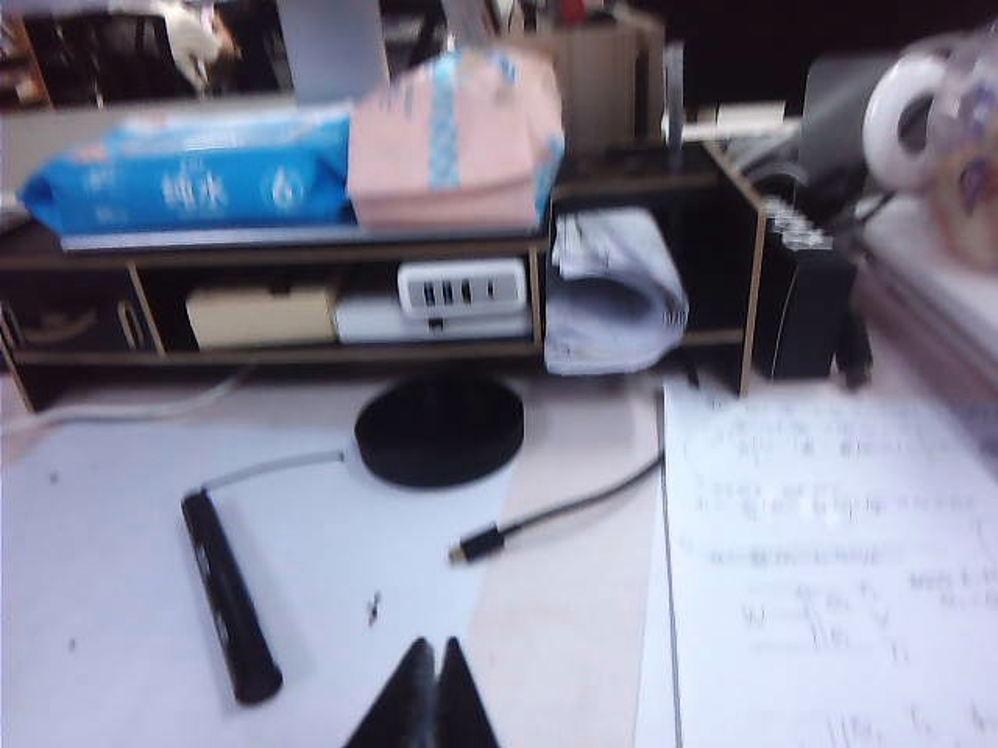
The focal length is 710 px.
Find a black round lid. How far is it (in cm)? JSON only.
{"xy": [434, 432], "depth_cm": 41.3}
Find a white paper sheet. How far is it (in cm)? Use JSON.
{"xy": [833, 518], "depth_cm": 34.6}
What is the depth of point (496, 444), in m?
0.391
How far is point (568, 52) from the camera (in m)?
0.559
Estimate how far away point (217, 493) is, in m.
0.397
